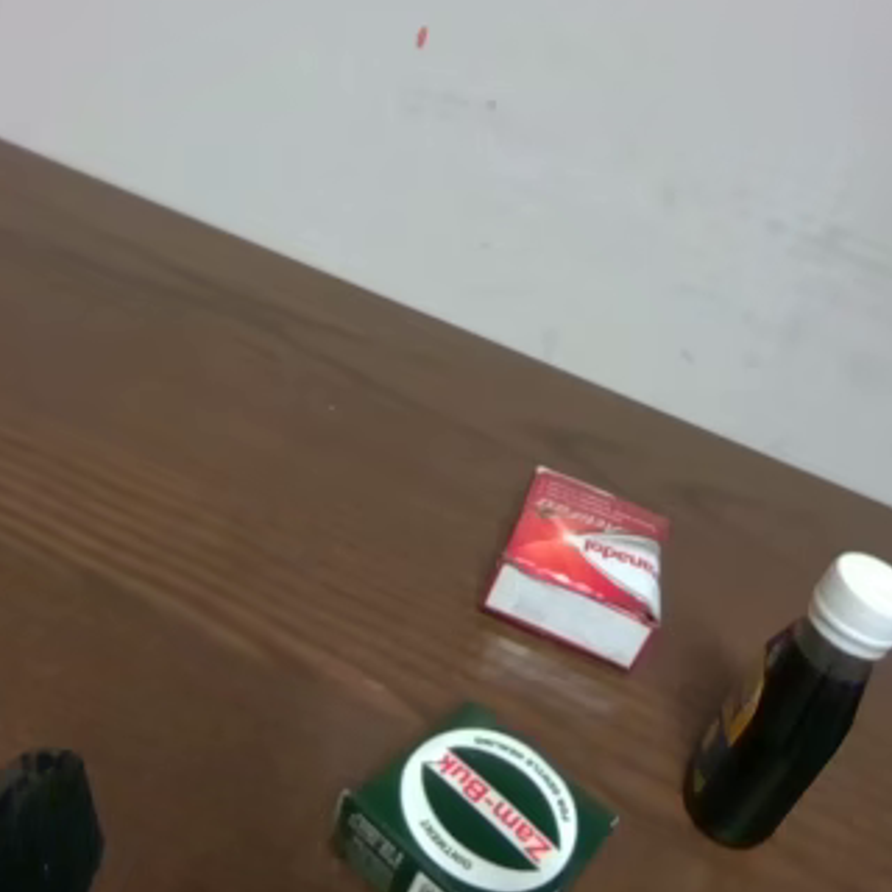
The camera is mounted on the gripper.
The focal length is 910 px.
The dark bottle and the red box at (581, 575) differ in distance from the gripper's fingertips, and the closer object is the dark bottle.
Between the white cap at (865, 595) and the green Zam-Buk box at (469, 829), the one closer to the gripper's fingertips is the green Zam-Buk box.
